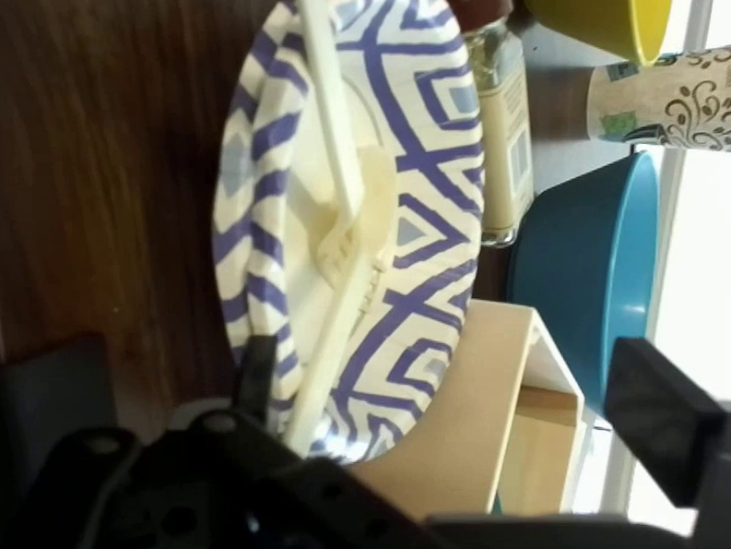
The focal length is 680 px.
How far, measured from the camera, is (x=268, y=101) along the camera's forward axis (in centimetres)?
14.6

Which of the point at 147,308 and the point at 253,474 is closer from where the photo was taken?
the point at 253,474

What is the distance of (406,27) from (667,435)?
5.58 inches

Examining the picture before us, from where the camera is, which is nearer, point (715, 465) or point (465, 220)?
point (715, 465)

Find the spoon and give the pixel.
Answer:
(378, 184)

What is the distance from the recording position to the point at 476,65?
0.252 metres

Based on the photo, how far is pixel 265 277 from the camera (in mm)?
147

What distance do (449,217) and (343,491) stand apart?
17.0 cm

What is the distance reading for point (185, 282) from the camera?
18.6 centimetres

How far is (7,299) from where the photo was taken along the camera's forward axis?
0.139 metres

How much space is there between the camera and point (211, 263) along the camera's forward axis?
19.4 centimetres

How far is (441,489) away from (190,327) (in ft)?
0.389

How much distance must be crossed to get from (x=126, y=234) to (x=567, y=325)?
28.9 centimetres

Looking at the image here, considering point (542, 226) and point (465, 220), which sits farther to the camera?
point (542, 226)

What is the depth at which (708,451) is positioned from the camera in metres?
0.122

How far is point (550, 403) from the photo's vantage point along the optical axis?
36.5 centimetres

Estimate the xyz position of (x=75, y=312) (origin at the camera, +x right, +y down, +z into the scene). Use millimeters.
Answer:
(-68, 9, 155)

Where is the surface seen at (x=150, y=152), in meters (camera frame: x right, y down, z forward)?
(-0.055, -0.031, 0.170)
